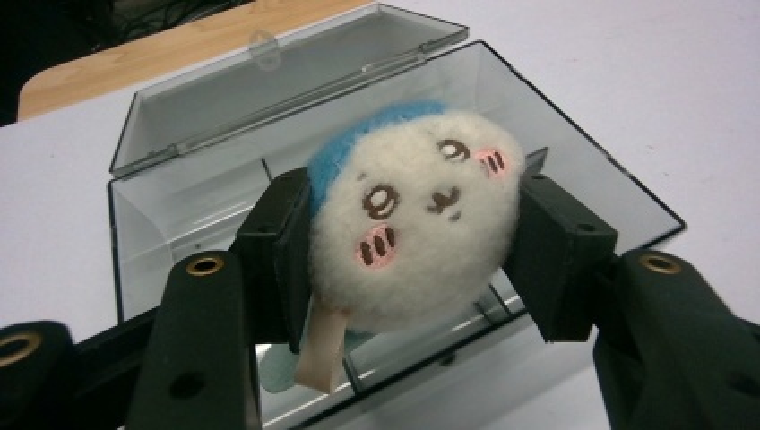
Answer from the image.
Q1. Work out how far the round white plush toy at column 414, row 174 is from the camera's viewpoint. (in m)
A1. 0.078 metres

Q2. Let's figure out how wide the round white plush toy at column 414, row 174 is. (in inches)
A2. 1.7 inches

